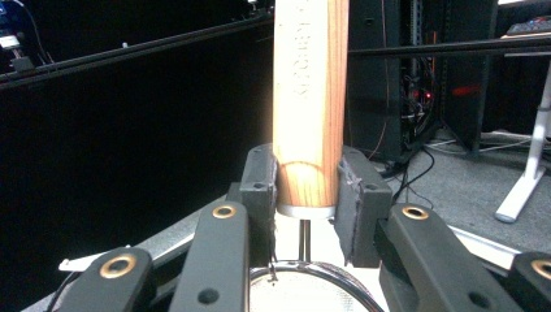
How far back from the lens is the point at (x=441, y=189)? I need it in feet. Round it.
about 5 feet

So which is further, the point at (x=265, y=243) or the point at (x=452, y=48)?
the point at (x=452, y=48)

Verify: the point at (x=365, y=44) has smaller depth from the camera than the point at (x=312, y=90). (Y/N)
N

Which is nearer in depth, the point at (x=229, y=178) or the point at (x=413, y=82)?
the point at (x=229, y=178)

